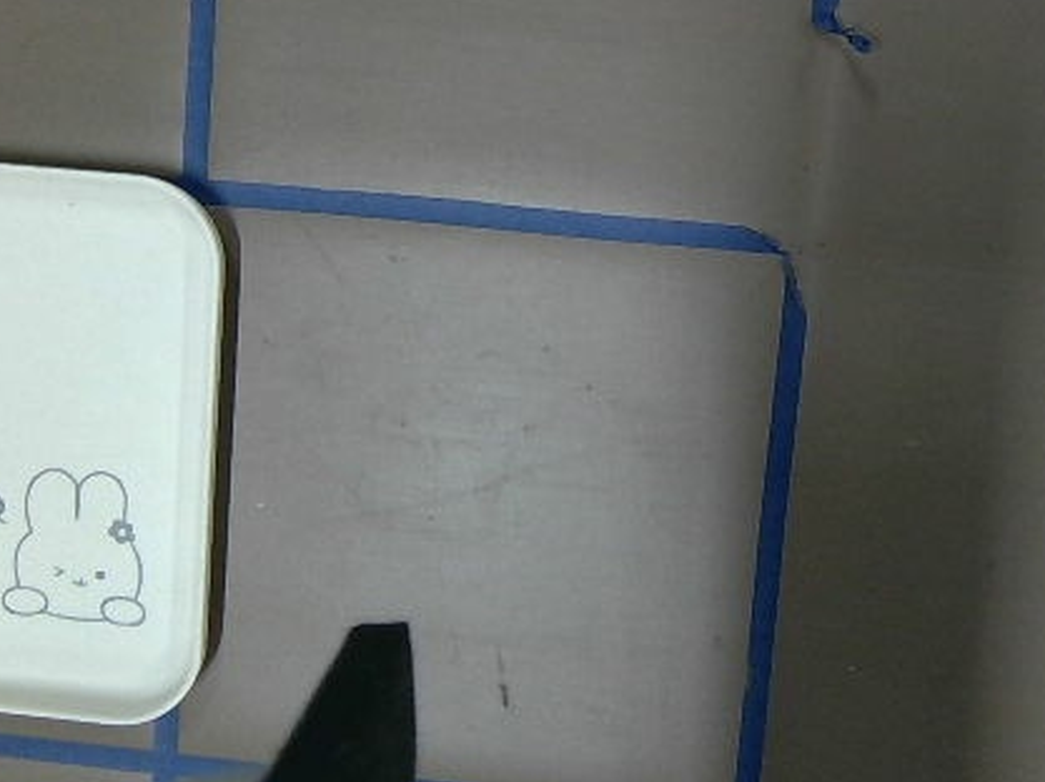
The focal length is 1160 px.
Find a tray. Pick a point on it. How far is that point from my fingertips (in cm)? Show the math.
Where the fingertips would meet: at (778, 644), depth ≈ 16.0 cm
Tray: at (48, 297), depth ≈ 46.5 cm
Forward = object depth - fingertip depth = 46.5 - 16.0 = 30.5 cm
Right of the fingertips ≈ -26.9 cm
Down from the fingertips ≈ -3.0 cm
Distance = √(forward² + right² + down²) = √(30.5² + (-26.9)² + (-3.0)²) = 40.8 cm
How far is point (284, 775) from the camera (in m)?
0.11
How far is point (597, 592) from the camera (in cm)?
47.0
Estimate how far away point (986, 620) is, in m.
0.47
